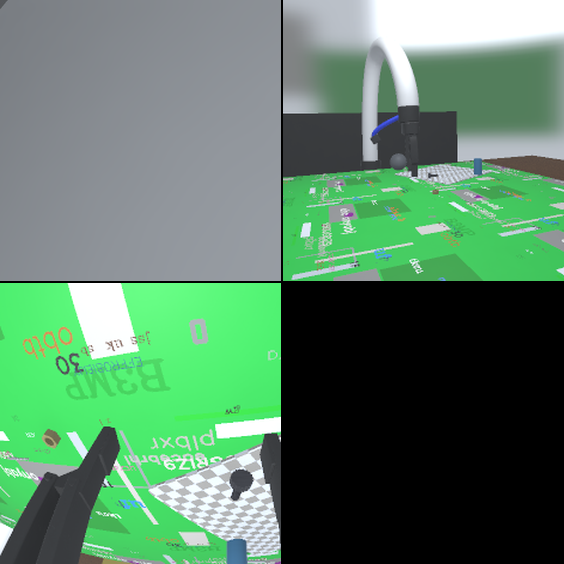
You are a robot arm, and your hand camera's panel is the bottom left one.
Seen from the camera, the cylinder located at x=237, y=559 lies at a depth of 26 cm.
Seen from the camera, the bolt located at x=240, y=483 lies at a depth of 17 cm.
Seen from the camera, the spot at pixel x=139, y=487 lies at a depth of 24 cm.
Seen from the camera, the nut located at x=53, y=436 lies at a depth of 22 cm.
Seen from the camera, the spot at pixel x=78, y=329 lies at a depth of 14 cm.
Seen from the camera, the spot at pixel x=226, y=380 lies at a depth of 14 cm.
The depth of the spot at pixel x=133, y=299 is 12 cm.
